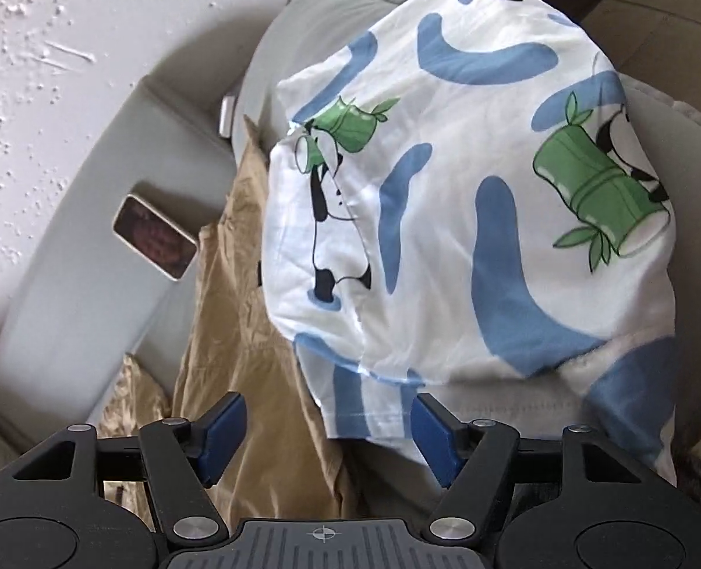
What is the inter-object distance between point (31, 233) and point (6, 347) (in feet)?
0.889

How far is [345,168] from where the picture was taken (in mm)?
226

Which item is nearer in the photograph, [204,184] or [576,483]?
[576,483]

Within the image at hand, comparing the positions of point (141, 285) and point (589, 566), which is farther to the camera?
point (141, 285)

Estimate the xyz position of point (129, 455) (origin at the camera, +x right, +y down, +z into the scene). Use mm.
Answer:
(-48, 36, 80)

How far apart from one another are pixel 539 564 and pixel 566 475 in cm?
2.6

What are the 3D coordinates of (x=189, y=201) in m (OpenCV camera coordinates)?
(-0.253, -0.135, 0.653)

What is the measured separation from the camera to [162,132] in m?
0.611

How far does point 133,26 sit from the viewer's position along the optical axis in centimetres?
59.6

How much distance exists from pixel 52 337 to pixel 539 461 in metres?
0.902

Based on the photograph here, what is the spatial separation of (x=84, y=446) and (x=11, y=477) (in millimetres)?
19

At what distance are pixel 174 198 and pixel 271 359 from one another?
0.410 m

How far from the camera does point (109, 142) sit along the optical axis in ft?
2.000

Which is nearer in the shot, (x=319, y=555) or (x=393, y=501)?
(x=319, y=555)

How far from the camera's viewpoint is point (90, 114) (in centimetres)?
64.2

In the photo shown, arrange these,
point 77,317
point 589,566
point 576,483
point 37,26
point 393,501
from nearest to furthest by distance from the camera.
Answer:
point 589,566 < point 576,483 < point 393,501 < point 37,26 < point 77,317

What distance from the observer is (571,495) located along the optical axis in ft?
0.204

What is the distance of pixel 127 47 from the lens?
61.2 centimetres

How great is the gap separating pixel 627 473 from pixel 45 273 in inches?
34.21

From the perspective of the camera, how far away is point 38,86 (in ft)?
1.862

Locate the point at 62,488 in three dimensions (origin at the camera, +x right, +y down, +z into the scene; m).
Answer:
(-0.050, 0.035, 0.058)

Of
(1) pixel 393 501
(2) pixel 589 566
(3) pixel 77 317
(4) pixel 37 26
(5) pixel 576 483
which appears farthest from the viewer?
(3) pixel 77 317

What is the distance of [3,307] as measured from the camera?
0.727 metres
